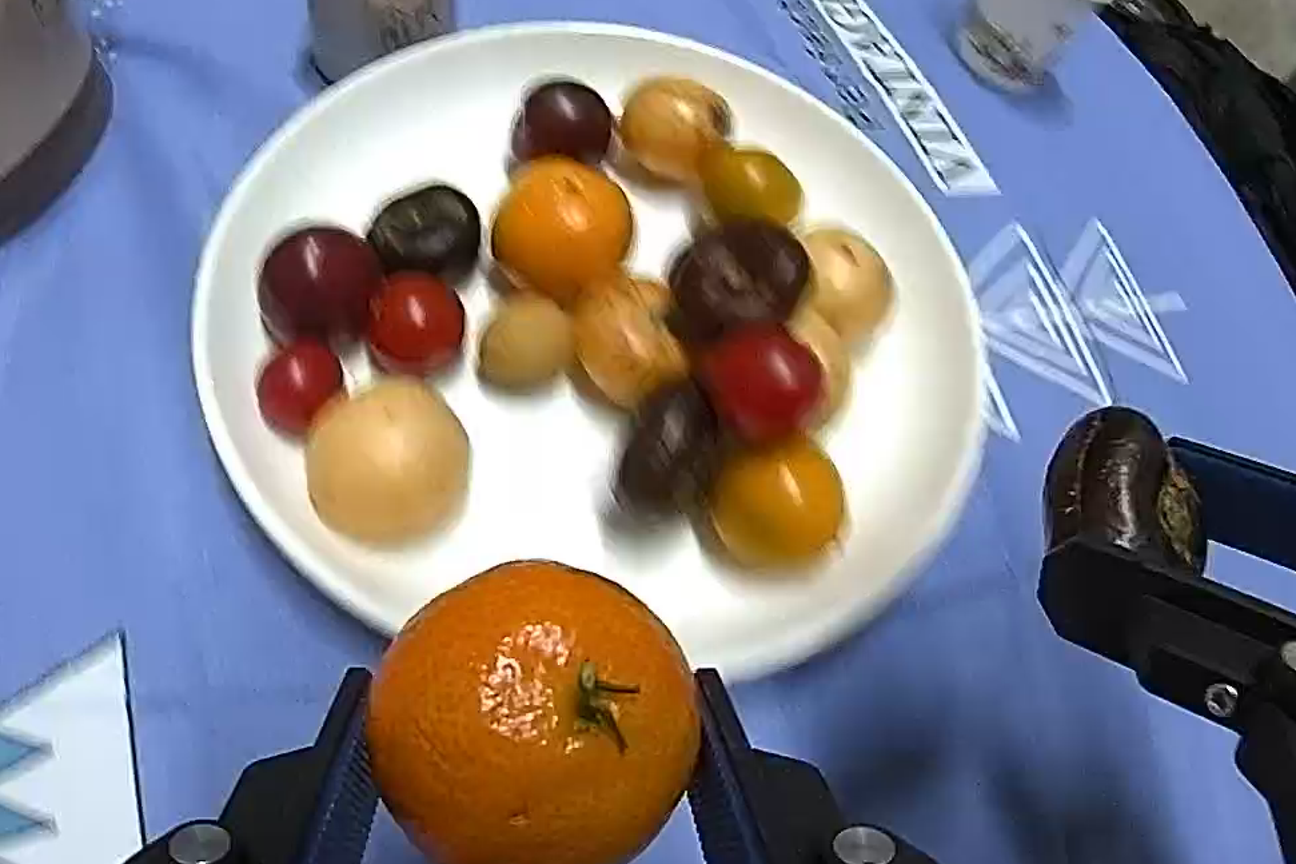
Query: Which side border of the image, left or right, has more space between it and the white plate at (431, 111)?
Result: Right
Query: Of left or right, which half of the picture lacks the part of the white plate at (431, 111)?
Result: Right
